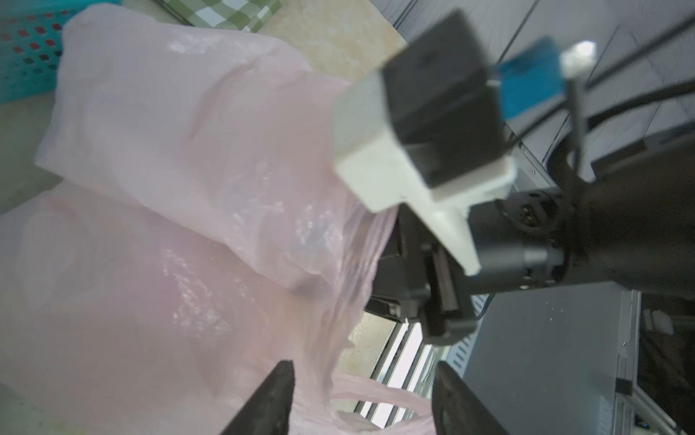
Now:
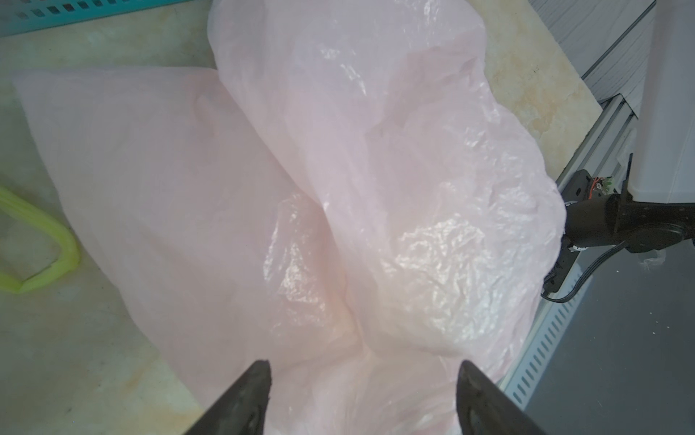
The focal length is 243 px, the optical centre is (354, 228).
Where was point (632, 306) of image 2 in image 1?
[530, 298]
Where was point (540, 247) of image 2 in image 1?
moved
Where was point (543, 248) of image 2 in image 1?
moved
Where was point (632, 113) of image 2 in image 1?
[511, 131]
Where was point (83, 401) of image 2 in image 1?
out of view
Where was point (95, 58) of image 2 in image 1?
out of view
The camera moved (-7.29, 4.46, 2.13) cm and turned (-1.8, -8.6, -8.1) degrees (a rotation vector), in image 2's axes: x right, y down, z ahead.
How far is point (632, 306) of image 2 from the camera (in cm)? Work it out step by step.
Match in image 1: (530, 298)
Lens distortion: small
With the camera's turn undone = (530, 298) rotated by (1.8, 8.6, 8.1) degrees = (577, 328)
Parallax in x = 577 − 632 = -55 px
Pixels from centre = 577 − 354 = 223 px
Depth = (focal length × move right − pixels from centre × move ahead) / parallax = (243 × (-7.29) − 223 × 2.13) / (-55) = (-1771.47 − 474.99) / (-55) = -2246.46 / (-55) = 40.8 cm
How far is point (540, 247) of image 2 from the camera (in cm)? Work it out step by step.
Match in image 1: it moved, so can't triangulate
Estimated depth ≈ 12.9 cm
